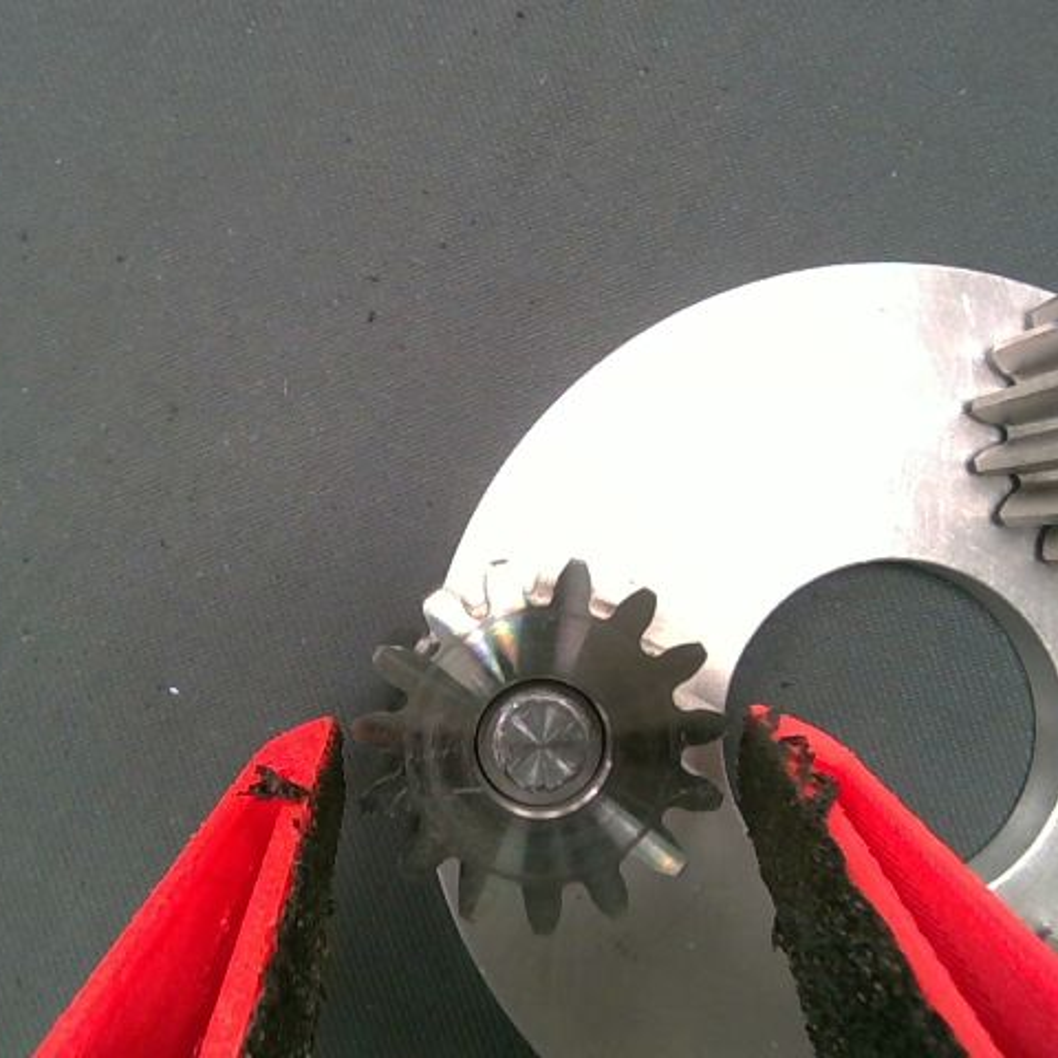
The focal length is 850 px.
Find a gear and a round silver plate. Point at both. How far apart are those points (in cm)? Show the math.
Gear: at (536, 737), depth ≈ 9.1 cm
Round silver plate: at (776, 439), depth ≈ 12.0 cm
Offset across the image ≈ 5.0 cm
Depth offset = 12.0 − 9.1 = 2.9 cm
Distance = √(offset across the image² + depth offset²) = √(5.0² + 2.9²) = 5.8 cm
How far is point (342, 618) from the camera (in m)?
0.13
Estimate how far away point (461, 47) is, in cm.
12.9
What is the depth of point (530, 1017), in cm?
11.9
